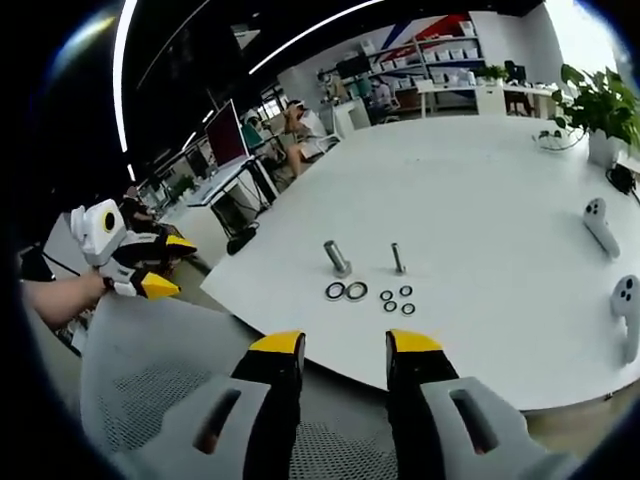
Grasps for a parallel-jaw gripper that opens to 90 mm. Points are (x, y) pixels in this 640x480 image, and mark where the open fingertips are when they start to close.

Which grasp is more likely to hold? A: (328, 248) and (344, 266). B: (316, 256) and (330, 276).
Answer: A

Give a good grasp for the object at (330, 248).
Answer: [[319, 268], [353, 247]]

